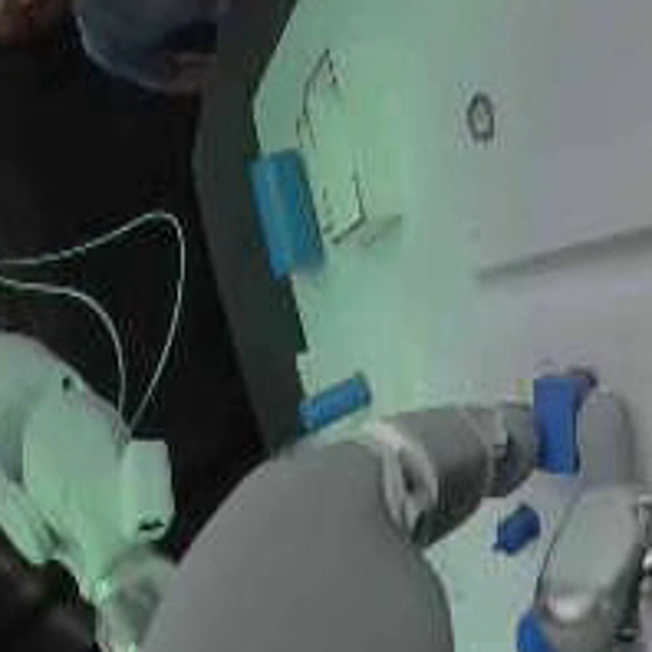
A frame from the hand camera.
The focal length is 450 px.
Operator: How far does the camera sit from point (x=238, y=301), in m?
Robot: It's 0.596 m away.
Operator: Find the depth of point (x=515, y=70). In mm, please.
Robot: Looks like 124 mm.
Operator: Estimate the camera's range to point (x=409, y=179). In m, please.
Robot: Roughly 0.185 m.
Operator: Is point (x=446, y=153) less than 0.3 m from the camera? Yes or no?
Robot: yes
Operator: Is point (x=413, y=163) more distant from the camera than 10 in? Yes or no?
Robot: no
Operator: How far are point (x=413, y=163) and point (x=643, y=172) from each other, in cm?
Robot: Around 9.9 cm.
